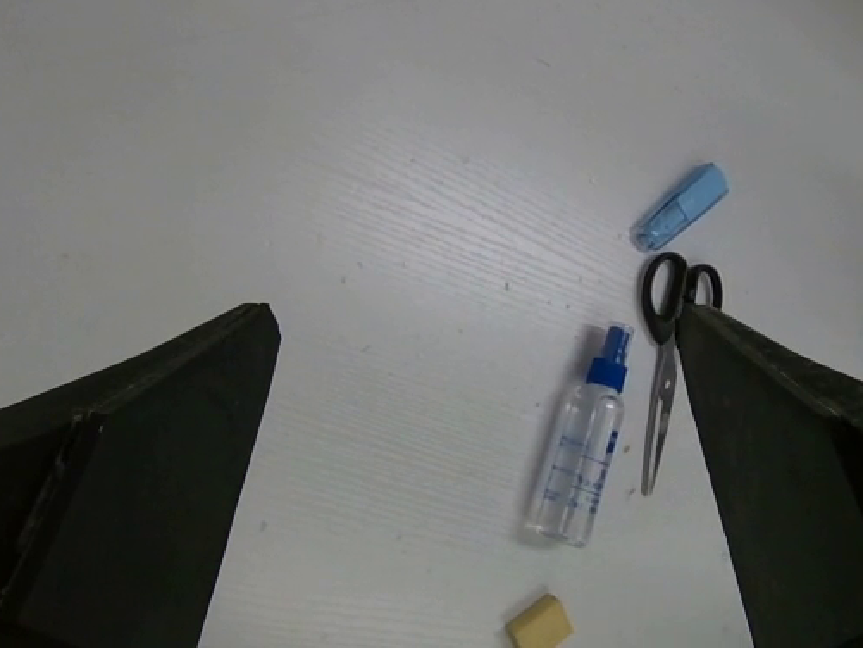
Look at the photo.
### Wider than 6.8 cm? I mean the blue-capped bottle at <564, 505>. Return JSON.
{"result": false}

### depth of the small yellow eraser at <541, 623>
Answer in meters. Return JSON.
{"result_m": 0.376}

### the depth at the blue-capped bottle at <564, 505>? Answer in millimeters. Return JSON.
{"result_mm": 381}

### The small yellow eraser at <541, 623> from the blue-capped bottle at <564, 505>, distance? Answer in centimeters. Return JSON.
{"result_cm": 6.6}

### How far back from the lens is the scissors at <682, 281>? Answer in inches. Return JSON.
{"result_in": 17.8}

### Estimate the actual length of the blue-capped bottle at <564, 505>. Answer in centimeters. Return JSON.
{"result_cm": 12.6}

